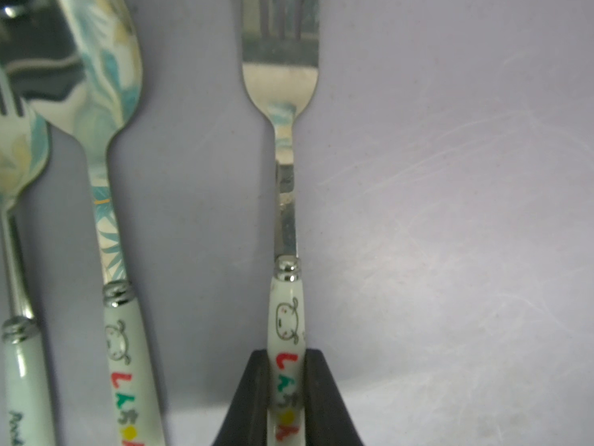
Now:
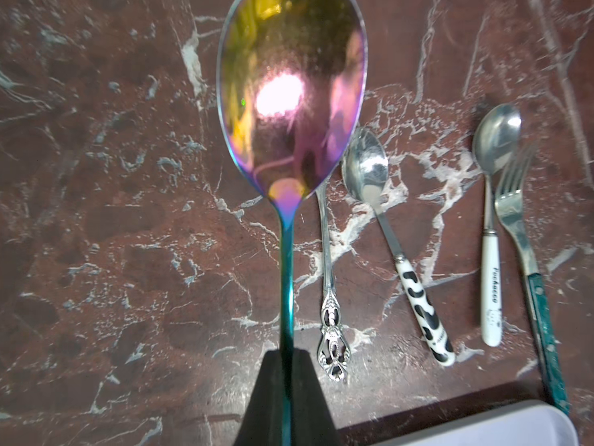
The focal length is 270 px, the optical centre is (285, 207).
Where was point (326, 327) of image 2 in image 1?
out of view
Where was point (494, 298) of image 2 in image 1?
out of view
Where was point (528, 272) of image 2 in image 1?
out of view
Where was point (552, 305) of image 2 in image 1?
out of view
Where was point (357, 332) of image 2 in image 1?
out of view
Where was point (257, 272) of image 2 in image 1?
out of view
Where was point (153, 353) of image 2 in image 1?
out of view
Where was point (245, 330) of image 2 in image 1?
out of view
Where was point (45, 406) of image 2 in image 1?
out of view
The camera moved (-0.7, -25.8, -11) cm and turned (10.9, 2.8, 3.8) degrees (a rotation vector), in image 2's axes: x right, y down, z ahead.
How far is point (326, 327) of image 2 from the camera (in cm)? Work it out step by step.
Same point in image 1: out of view, so can't triangulate
Depth by eye ≈ 20.5 cm
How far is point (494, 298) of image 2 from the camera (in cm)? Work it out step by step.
Same point in image 1: out of view, so can't triangulate
Depth by eye ≈ 20.8 cm
